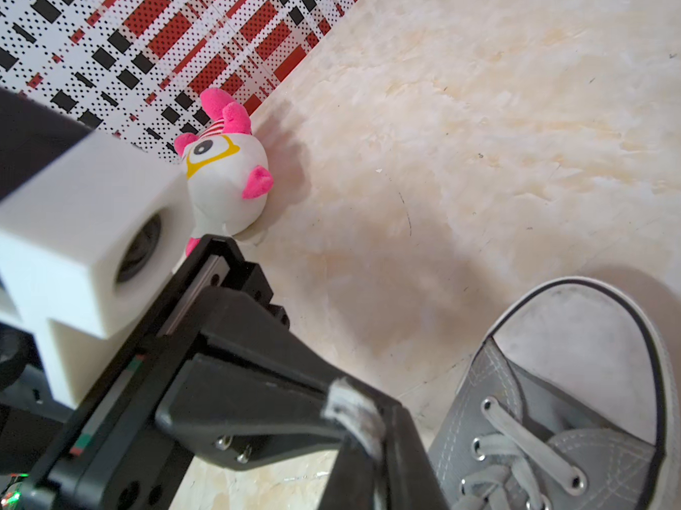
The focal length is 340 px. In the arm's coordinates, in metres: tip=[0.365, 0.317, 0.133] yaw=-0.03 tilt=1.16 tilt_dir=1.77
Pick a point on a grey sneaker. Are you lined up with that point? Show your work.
Grey sneaker: pixel (554, 453)
Where the gripper would land, going straight down: (458, 466)
Offset right in the picture ≈ 0.040 m
Offset up in the picture ≈ 0.002 m
Picture right, in the arm's axes = (cos(yaw), sin(yaw)) = (cos(-0.03), sin(-0.03)) = (1.000, -0.030)
Picture up, in the arm's axes = (-sin(yaw), cos(yaw)) = (0.030, 1.000)
Move = offset right × picture right + offset up × picture up = 0.040 × (1.000, -0.030) + 0.002 × (0.030, 1.000) = (0.040, 0.001) m
New position = tip + move = (0.365, 0.317) + (0.040, 0.001) = (0.405, 0.318) m
Length of the move = √(0.040² + 0.001²) = 0.040 m
Lined up (within 0.02 m)? 0.040 ≥ 0.02, so no
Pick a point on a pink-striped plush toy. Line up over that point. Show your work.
Pink-striped plush toy: pixel (225, 159)
Where the gripper would land, going straight down: (458, 466)
Offset right in the picture ≈ -0.200 m
Offset up in the picture ≈ 0.255 m
Picture right, in the arm's axes = (cos(yaw), sin(yaw)) = (cos(-0.03), sin(-0.03)) = (1.000, -0.030)
Picture up, in the arm's axes = (-sin(yaw), cos(yaw)) = (0.030, 1.000)
Move = offset right × picture right + offset up × picture up = -0.200 × (1.000, -0.030) + 0.255 × (0.030, 1.000) = (-0.192, 0.261) m
New position = tip + move = (0.365, 0.317) + (-0.192, 0.261) = (0.173, 0.578) m
Length of the move = √((-0.192)² + 0.261²) = 0.324 m
Lined up before the move (within 0.02 m)? 0.324 ≥ 0.02, so no
